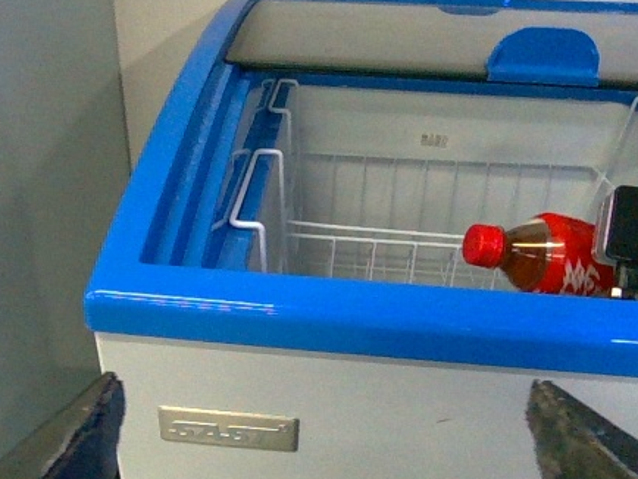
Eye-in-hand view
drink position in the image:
[537, 251]
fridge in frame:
yes
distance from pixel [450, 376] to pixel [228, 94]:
10.8 inches
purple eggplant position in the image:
not in the image
